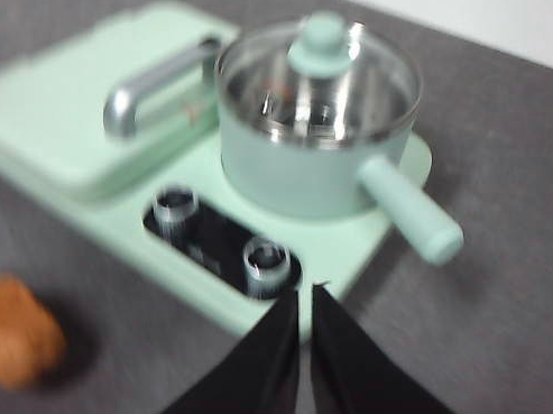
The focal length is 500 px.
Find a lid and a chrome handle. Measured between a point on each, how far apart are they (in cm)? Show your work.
Lid: at (318, 82), depth ~ 36.4 cm
Chrome handle: at (126, 97), depth ~ 38.0 cm
Difference across the image ~ 14.4 cm
Depth difference = 38.0 - 36.4 = 1.6 cm
Total distance = sqrt(difference across the image**2 + depth difference**2) = sqrt(14.4**2 + 1.6**2) = 14.5 cm
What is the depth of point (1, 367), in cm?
31.0
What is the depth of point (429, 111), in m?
0.603
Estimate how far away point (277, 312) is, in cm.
10.6
